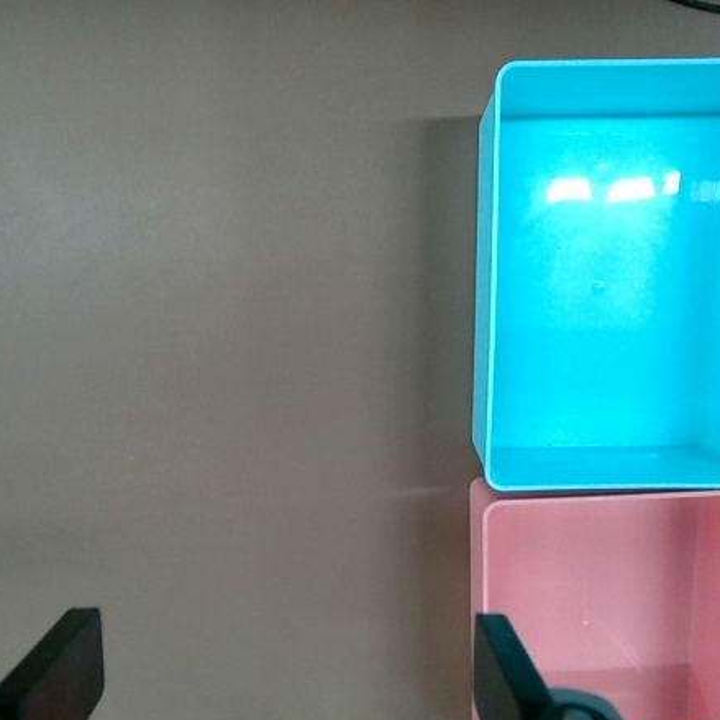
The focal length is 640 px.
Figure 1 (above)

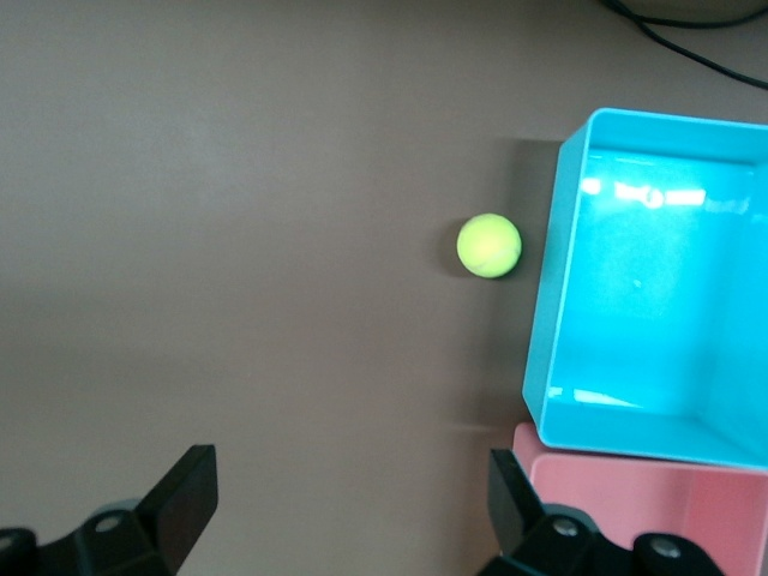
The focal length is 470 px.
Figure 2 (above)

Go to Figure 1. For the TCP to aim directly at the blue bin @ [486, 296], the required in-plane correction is 13.4 centimeters right and 9.9 centimeters up.
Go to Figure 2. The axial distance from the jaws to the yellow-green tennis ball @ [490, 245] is 31.0 centimeters.
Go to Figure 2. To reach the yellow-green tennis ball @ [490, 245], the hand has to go right.
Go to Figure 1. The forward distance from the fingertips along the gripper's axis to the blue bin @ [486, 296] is 35.2 centimeters.
